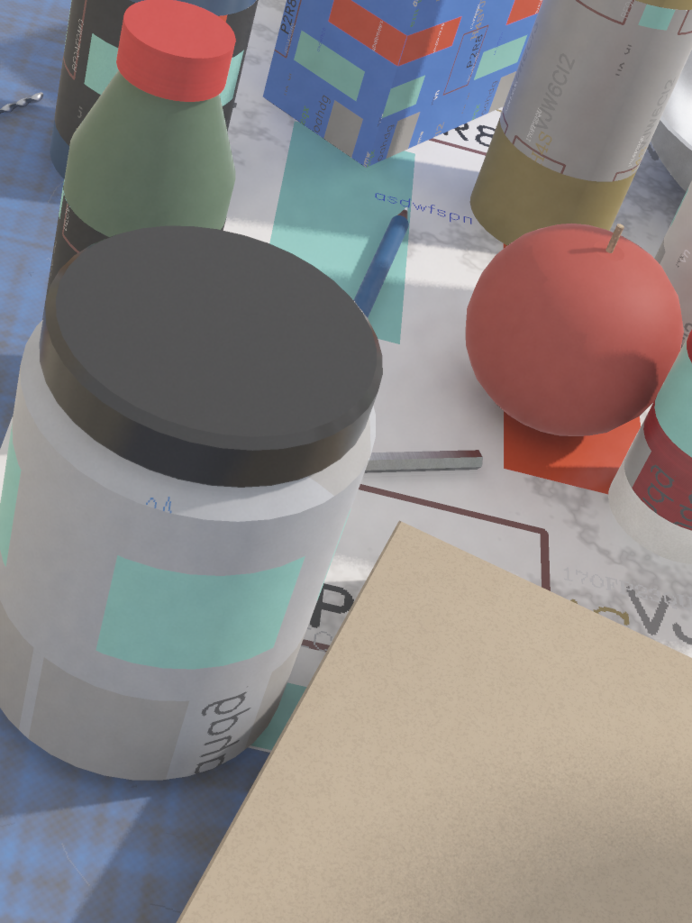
Of the jar at x=176, y=495 and the surface at x=59, y=809, which one is farther from the camera?
=> the surface at x=59, y=809
Based on this photo, what's the distance between the surface at x=208, y=607 and the jar at x=176, y=495?
=> about 34 millimetres
Camera distance of the surface at x=416, y=511?
=> about 494 millimetres
i need the depth for the surface at x=190, y=871
=> about 379 millimetres
Let me know the depth of the surface at x=683, y=315.
=> about 564 millimetres
Out of the surface at x=411, y=171 and the surface at x=208, y=607, which is closer in?
=> the surface at x=208, y=607
How far off is the surface at x=2, y=149 from whoever took this picture?
=> about 583 millimetres
